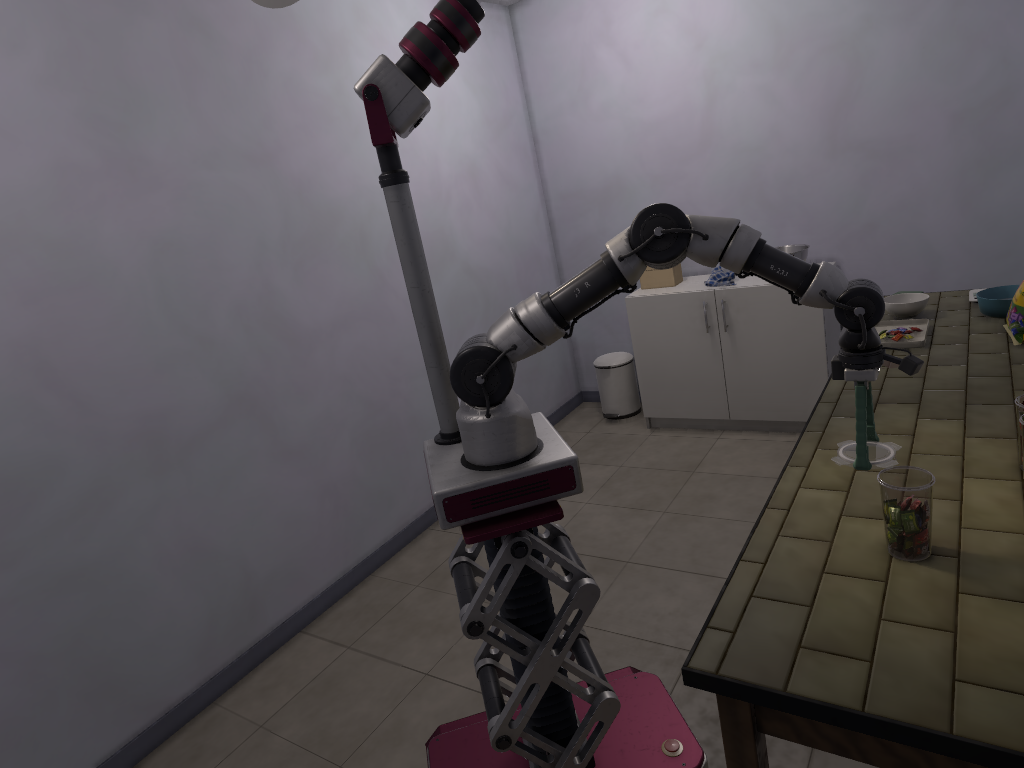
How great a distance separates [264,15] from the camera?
255.1 centimetres

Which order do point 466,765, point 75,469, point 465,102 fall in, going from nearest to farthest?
point 466,765 < point 75,469 < point 465,102

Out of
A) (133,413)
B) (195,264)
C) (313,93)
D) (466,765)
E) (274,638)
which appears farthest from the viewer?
(313,93)

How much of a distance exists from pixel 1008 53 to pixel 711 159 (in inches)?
50.80

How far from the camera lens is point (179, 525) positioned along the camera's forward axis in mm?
2274

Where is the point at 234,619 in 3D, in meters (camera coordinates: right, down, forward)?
(-1.027, 0.872, 2.440)

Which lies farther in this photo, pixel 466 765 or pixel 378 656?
pixel 378 656

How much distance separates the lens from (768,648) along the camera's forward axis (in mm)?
1022

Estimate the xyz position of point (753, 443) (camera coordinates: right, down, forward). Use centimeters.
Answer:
(125.0, 30.8, 341.2)

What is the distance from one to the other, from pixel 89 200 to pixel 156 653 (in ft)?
4.880

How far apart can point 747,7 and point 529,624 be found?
10.445 feet

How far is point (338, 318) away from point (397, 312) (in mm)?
357

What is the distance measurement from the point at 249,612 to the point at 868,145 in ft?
11.207

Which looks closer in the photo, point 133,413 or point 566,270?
point 133,413

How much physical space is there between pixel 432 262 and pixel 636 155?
1.381 m

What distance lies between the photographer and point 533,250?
407.9 cm

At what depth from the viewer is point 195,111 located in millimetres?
2326

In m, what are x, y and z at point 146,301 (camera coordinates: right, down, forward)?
(-1.213, -0.274, 2.187)

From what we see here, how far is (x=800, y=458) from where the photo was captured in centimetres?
157.4

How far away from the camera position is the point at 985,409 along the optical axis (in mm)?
1613

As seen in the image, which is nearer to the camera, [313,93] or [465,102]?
[313,93]

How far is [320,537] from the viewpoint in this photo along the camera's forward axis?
2.758 m

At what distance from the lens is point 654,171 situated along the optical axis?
3741 millimetres
